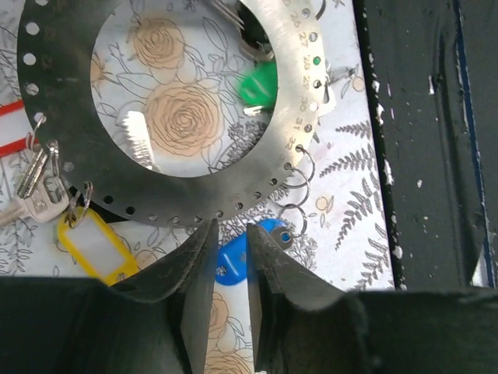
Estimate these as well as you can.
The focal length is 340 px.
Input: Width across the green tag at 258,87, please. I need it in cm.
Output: 2.0
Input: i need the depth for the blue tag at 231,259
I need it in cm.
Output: 18.0
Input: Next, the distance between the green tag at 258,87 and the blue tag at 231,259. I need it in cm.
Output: 9.4
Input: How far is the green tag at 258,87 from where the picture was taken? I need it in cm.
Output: 18.2
